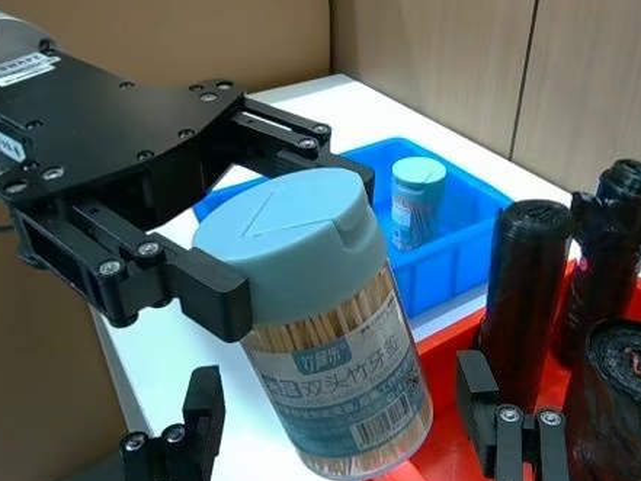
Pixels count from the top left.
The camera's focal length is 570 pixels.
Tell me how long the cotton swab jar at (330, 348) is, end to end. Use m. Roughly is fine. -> Maybe 0.09 meters.
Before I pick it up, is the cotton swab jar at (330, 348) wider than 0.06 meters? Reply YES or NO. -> NO.
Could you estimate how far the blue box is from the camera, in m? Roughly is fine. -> The camera is 0.47 meters from the blue box.
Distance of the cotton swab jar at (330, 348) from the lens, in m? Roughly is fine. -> It's 0.14 meters away.
